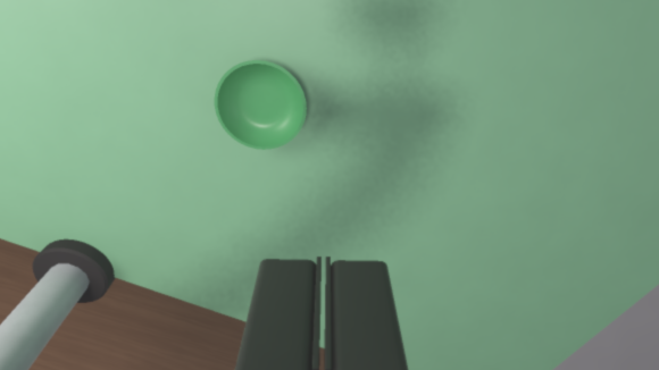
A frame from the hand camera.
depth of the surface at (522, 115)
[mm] 404 millimeters.
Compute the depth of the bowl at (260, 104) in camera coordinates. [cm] 39.3 centimeters.
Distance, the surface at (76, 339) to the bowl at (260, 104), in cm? 52.2 centimeters.
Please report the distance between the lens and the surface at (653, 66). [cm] 38.1 centimeters.
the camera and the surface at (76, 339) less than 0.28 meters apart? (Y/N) N.
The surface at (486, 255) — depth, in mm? 491 millimeters.
